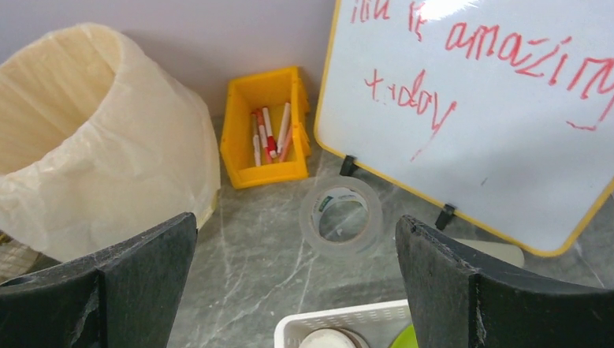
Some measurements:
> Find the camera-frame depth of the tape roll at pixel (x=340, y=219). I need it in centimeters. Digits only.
49.0
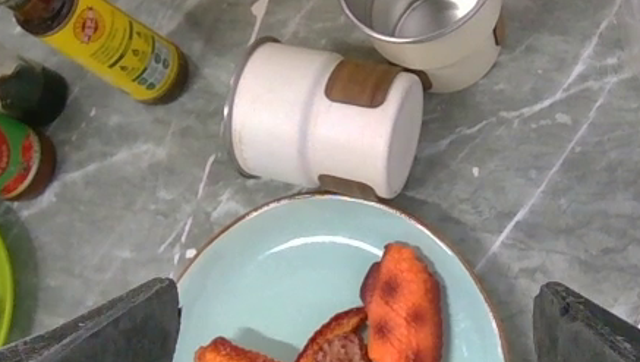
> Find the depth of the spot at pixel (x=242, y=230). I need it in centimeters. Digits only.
36.3
